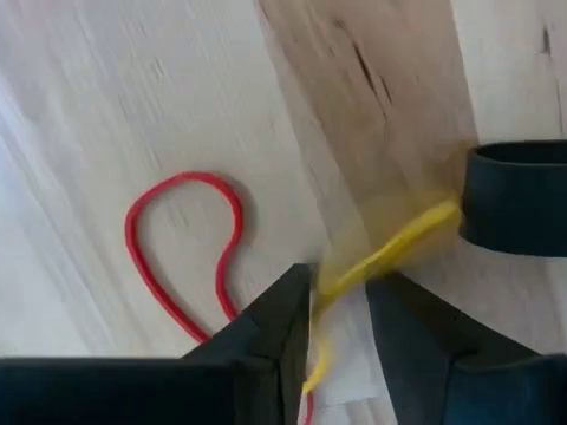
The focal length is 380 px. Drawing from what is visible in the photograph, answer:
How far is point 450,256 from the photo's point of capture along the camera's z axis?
0.334ft

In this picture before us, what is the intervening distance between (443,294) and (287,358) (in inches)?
2.39

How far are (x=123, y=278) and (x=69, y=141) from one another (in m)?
0.04

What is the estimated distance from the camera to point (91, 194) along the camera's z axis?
11.3 centimetres

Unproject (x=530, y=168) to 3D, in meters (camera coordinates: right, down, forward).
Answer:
(0.050, -0.009, 0.074)

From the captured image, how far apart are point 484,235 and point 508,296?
3.4cm

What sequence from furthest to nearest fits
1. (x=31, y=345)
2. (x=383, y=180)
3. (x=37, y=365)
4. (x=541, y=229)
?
(x=31, y=345) → (x=383, y=180) → (x=541, y=229) → (x=37, y=365)

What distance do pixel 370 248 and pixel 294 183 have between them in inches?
1.08

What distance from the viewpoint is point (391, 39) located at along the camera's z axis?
89 millimetres

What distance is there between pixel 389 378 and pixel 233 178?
6.4 centimetres

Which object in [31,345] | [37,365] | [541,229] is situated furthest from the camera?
[31,345]

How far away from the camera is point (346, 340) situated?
114 mm

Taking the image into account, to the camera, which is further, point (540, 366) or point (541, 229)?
point (541, 229)

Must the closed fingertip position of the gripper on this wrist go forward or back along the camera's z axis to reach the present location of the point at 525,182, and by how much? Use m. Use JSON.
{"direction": "back", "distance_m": 0.033}

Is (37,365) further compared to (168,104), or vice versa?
(168,104)

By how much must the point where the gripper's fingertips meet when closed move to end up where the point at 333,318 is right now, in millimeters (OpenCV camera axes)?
(-3, 11, 4)

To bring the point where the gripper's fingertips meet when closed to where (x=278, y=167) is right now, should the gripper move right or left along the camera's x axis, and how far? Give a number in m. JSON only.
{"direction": "left", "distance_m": 0.019}

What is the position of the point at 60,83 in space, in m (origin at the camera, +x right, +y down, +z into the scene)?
(-0.059, -0.034, 0.105)

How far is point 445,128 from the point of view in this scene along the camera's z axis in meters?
0.09

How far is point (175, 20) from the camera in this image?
3.78 inches

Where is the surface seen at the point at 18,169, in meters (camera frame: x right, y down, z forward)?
(-0.076, -0.012, 0.114)

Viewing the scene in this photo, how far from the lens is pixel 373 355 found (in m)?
0.11

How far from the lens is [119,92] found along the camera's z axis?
10.3cm

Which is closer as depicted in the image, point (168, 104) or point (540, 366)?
point (540, 366)

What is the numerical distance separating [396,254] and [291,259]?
0.03 metres

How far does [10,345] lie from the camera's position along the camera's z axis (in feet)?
0.44

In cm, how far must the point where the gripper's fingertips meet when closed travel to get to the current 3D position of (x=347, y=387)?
3.7
